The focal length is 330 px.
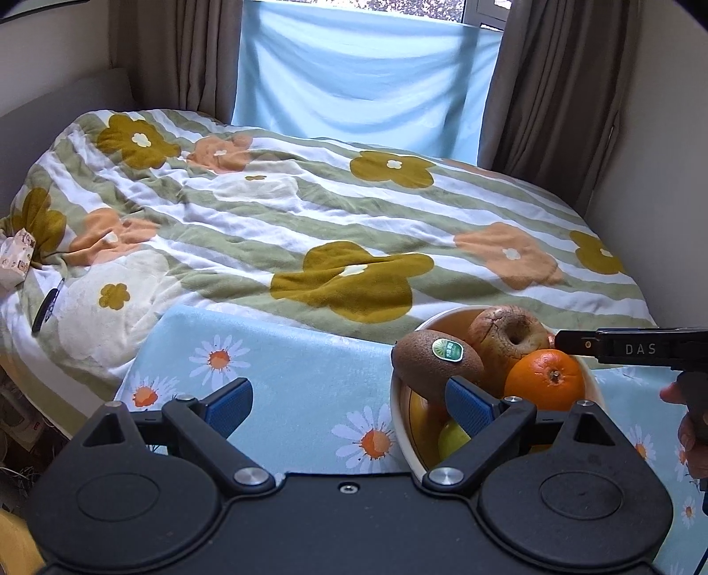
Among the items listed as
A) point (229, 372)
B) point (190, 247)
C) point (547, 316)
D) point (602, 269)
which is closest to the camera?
point (229, 372)

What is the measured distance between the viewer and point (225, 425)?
11.9cm

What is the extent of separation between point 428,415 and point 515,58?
4.330 feet

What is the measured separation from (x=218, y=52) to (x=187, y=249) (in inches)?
40.16

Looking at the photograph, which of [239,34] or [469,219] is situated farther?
[239,34]

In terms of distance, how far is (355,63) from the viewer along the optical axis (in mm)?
1105

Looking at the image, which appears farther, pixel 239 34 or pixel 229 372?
pixel 239 34

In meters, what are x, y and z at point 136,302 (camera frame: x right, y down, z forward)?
(-0.391, -0.008, 0.519)

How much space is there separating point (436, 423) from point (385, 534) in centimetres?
18.5

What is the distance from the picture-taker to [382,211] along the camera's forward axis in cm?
79.6

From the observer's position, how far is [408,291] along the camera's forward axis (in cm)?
58.2

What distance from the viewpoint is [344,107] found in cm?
124.1

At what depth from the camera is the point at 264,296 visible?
56.0cm

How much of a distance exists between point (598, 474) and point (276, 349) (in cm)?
25.2

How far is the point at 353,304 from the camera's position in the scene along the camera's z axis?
55.7 cm

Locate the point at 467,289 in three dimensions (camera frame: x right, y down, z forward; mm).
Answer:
(229, -34, 606)

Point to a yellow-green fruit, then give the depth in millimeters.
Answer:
(452, 438), 188 millimeters

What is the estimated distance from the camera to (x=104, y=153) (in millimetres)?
728
